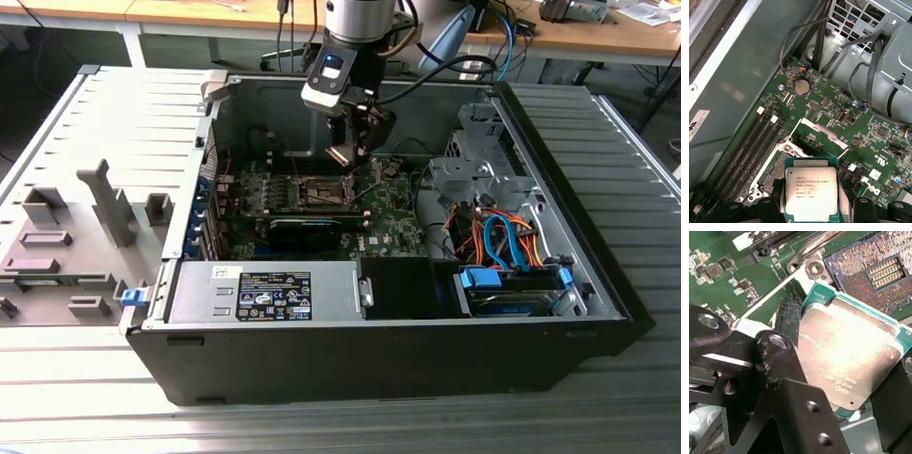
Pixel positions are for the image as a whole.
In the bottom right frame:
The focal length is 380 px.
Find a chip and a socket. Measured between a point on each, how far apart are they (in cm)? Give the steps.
Chip: pixel (849, 356), depth ≈ 14.8 cm
Socket: pixel (888, 275), depth ≈ 22.5 cm
Offset across the image ≈ 5.9 cm
Depth offset = 22.5 - 14.8 = 7.7 cm
Straight-line distance = sqrt(offset across the image^2 + depth offset^2) = sqrt(5.9^2 + 7.7^2) = 9.7 cm
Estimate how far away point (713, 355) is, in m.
0.110
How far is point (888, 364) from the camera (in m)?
0.148
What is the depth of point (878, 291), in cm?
23.0
